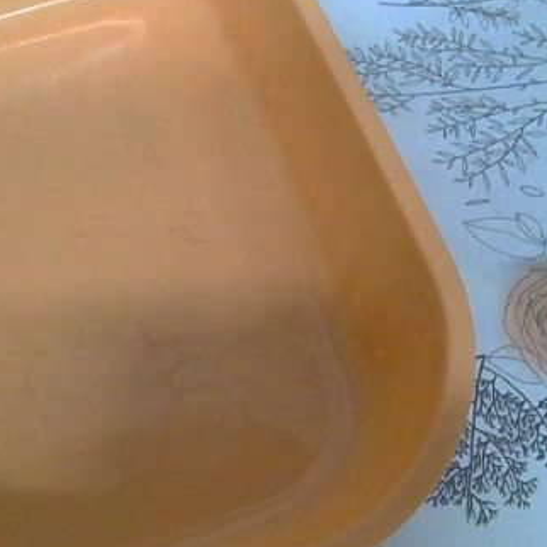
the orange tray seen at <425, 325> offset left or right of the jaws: 3.7 centimetres to the right
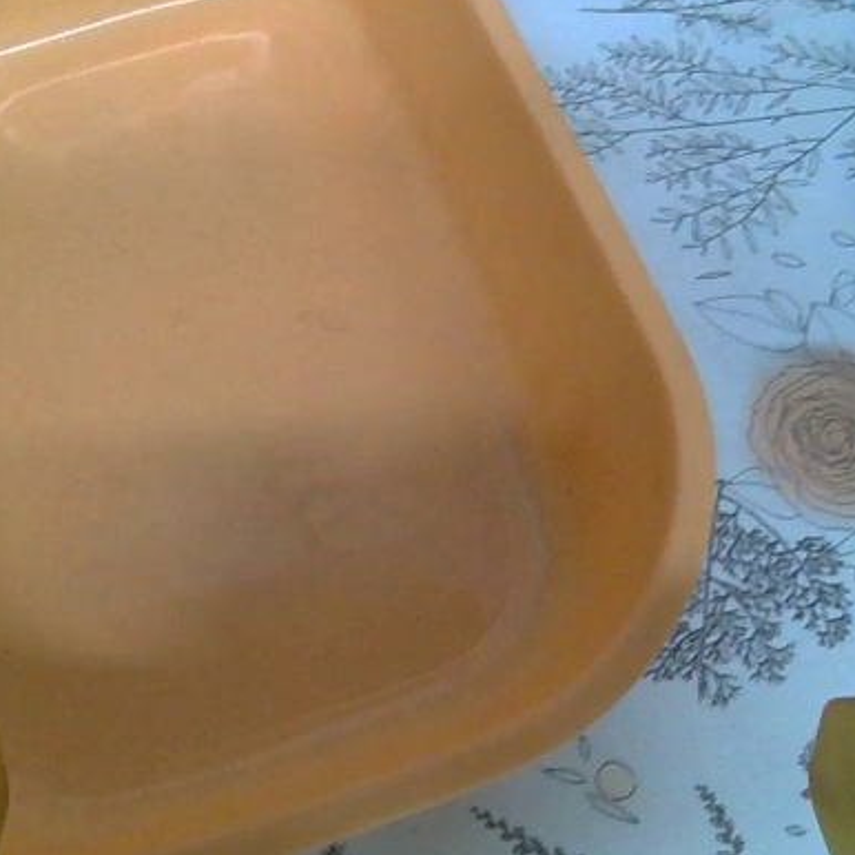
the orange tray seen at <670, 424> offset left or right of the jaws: 3.9 centimetres to the right
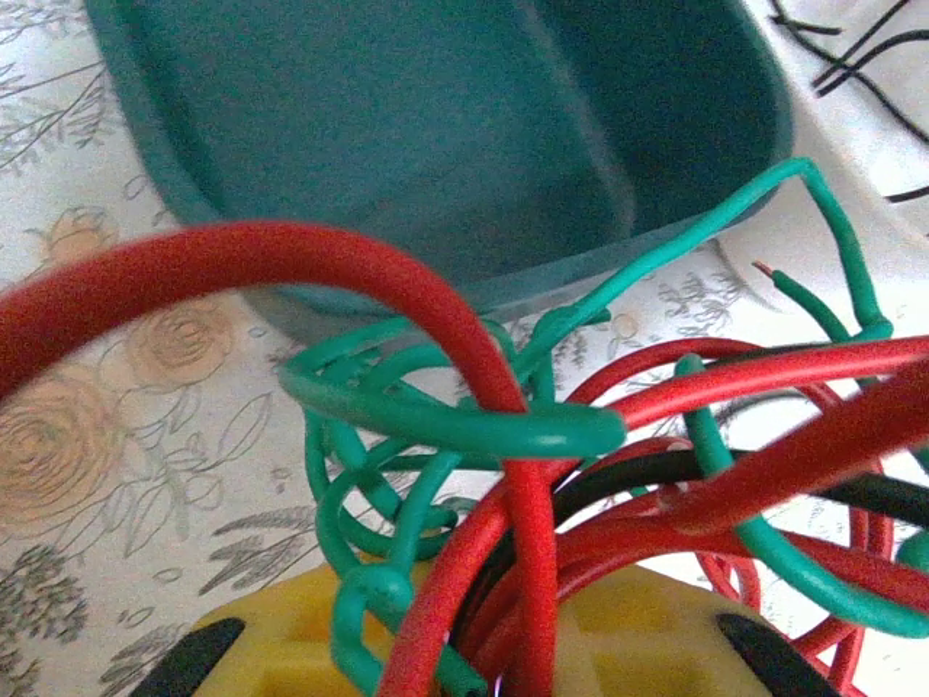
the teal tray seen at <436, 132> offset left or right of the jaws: 1.4 centimetres to the left
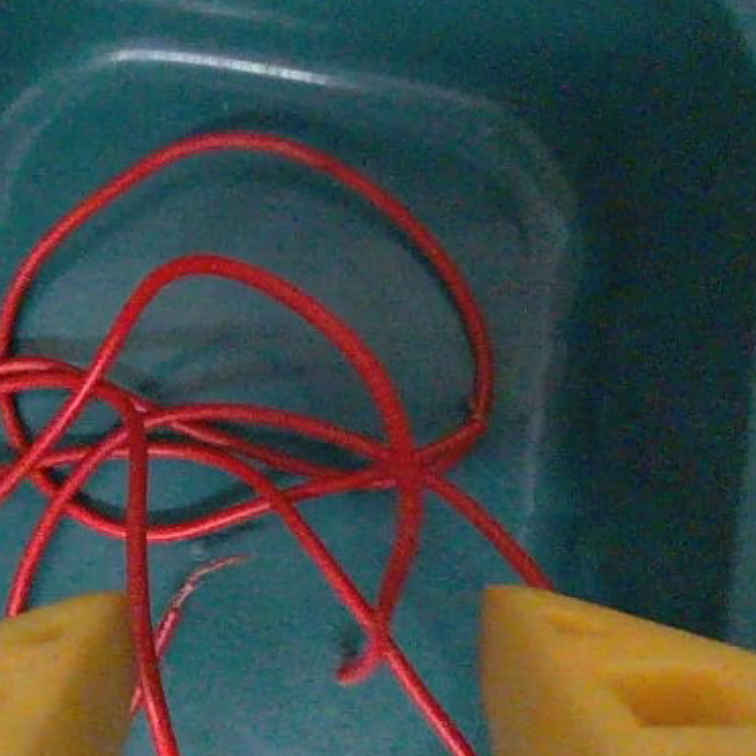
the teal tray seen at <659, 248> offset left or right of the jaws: 6.5 centimetres to the right
